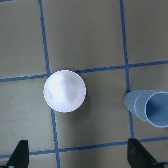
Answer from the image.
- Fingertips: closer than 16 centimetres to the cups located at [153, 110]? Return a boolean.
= False
